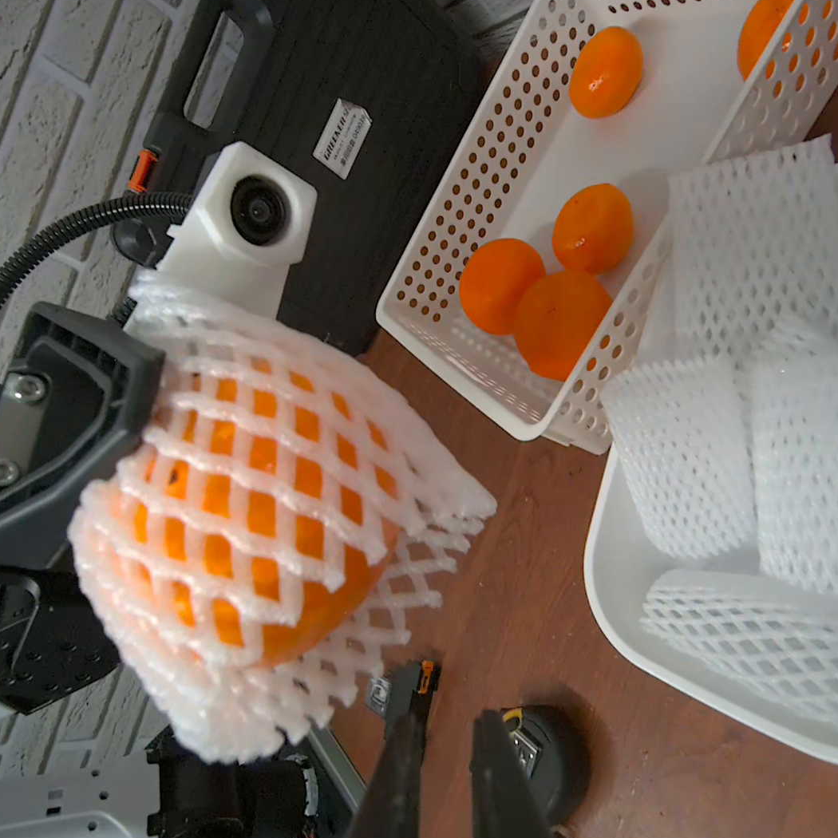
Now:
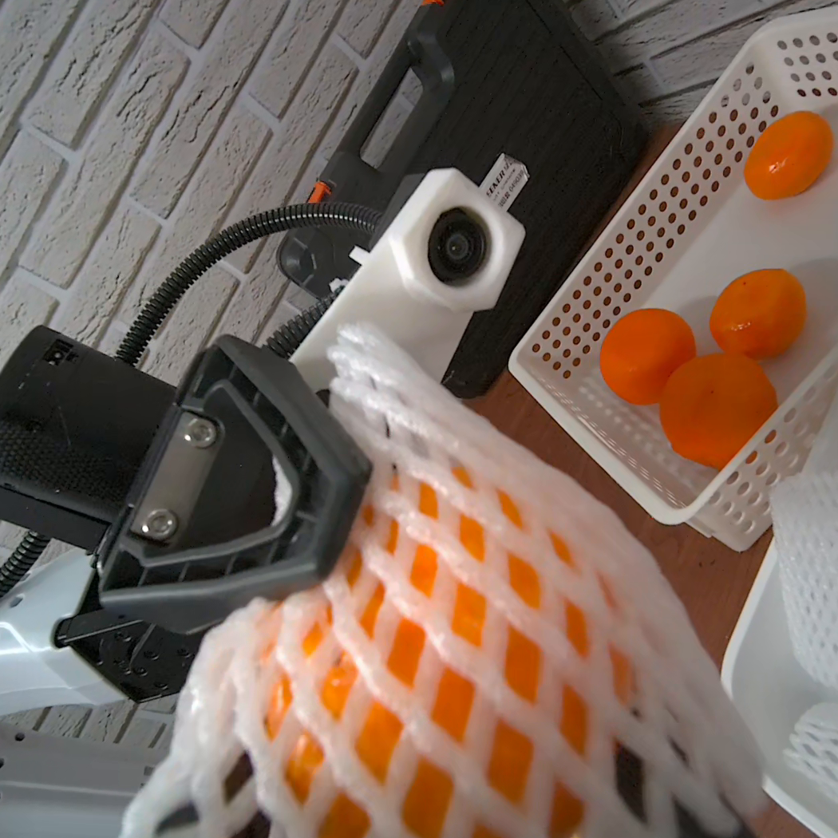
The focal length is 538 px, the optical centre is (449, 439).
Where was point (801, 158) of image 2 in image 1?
[615, 73]
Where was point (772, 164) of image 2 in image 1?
[591, 82]
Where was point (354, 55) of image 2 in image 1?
[163, 4]
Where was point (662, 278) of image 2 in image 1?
[512, 208]
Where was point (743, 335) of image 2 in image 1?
[581, 252]
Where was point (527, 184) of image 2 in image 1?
[371, 129]
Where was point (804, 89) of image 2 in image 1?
[614, 5]
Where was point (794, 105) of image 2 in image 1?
[606, 22]
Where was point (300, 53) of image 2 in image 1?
[97, 6]
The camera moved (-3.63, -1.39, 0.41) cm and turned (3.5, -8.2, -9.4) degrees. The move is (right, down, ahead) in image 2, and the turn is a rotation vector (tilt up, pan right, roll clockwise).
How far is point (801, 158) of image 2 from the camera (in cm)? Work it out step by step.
Match in image 1: (615, 73)
Lens distortion: small, but non-square pixels can throw off triangulation
Estimated depth ≈ 40.5 cm
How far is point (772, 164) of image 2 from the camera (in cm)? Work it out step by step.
Match in image 1: (591, 82)
Lens distortion: small, but non-square pixels can throw off triangulation
Estimated depth ≈ 41.9 cm
